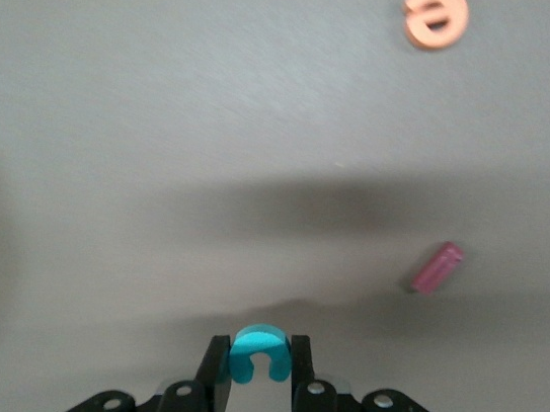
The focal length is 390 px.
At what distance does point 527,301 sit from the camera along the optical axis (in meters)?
0.189

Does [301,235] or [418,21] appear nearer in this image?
[418,21]

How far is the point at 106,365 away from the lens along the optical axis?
0.217 metres

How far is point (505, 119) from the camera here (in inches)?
6.90

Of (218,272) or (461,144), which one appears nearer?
(461,144)

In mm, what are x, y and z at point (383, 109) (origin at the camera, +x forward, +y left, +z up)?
(180, -50, 44)

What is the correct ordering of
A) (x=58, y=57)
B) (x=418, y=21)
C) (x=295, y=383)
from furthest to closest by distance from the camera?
(x=58, y=57)
(x=418, y=21)
(x=295, y=383)

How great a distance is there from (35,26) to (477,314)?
0.841 ft

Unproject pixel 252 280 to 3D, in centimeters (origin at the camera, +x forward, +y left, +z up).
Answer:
(20.0, 1.1, -3.8)

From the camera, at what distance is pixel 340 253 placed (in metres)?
0.193

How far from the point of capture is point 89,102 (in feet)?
0.632

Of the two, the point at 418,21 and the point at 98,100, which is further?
the point at 98,100

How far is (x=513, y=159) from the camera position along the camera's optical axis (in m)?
0.178

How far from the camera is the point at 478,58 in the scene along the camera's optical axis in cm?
17.2

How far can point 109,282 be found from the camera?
208 millimetres

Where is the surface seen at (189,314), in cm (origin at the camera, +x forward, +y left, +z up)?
(20.7, 4.5, -5.7)

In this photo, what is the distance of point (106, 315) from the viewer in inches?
8.34

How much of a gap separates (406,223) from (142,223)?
0.132 m

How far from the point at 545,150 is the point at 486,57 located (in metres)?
0.051

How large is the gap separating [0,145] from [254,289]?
14.8cm

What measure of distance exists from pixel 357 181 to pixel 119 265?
0.129 m

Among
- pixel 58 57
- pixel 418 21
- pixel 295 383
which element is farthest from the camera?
pixel 58 57

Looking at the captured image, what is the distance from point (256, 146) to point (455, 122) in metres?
0.092
